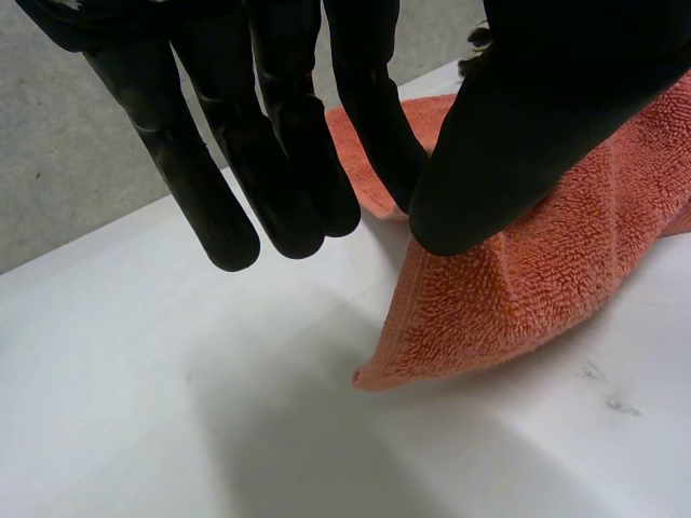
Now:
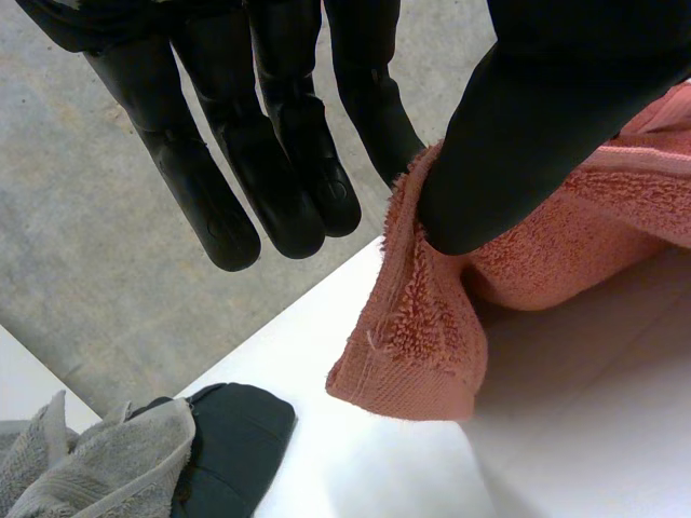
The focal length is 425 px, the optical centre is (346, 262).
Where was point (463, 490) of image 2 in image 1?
[91, 464]
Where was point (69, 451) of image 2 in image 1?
out of view
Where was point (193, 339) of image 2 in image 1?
out of view
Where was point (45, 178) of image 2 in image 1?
out of view
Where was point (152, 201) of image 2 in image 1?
out of view
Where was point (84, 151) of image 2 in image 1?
out of view
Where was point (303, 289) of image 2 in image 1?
[96, 224]
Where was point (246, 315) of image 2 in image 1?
[10, 243]
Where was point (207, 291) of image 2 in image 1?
out of view
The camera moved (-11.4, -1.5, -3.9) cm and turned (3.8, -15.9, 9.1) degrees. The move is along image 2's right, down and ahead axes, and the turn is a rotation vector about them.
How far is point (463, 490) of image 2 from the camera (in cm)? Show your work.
Same point in image 1: (91, 464)
Lens distortion: small
Corrected for the turn = (91, 464) rotated by (-3.8, 15.9, -9.1) degrees = (259, 503)
Shift in x = 259 - 463 = -204 px
Pixels from centre = 259 - 346 = -87 px
Depth = (focal length * move right - pixels from centre * move ahead) / shift = (425 * (-11.4) - (-87) * (-3.9)) / (-204) = (-4845 - 339.3) / (-204) = -5184.3 / (-204) = 25.4 cm
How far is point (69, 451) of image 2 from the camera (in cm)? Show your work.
Same point in image 1: out of view, so can't triangulate
Estimated depth ≈ 34.2 cm
